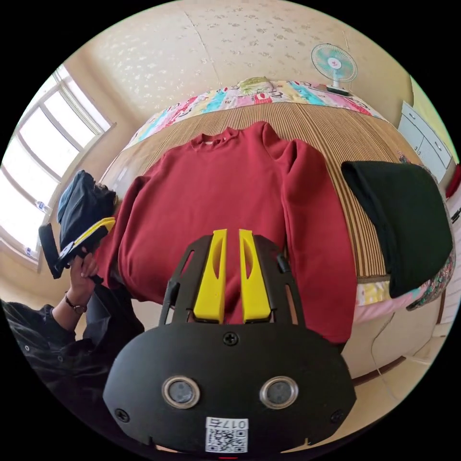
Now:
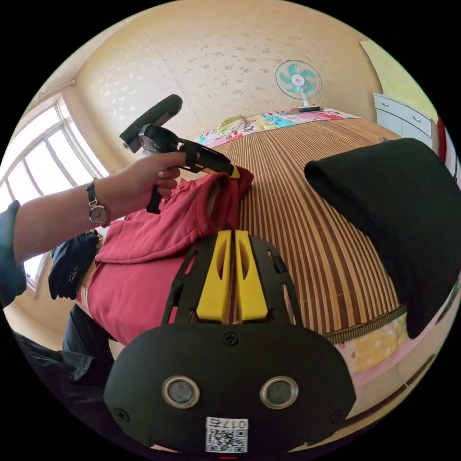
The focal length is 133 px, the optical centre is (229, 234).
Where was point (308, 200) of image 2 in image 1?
[339, 184]
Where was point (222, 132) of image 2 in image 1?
[245, 91]
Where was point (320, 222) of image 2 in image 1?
[346, 202]
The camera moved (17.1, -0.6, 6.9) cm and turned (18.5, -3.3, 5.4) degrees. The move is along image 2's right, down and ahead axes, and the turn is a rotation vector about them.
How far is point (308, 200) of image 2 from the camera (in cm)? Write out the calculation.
Same point in image 1: (339, 184)
Lens distortion: too large to triangulate
Estimated depth ~ 25.6 cm
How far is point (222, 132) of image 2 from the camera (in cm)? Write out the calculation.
Same point in image 1: (245, 91)
Lens distortion: too large to triangulate
Estimated depth ~ 113.9 cm
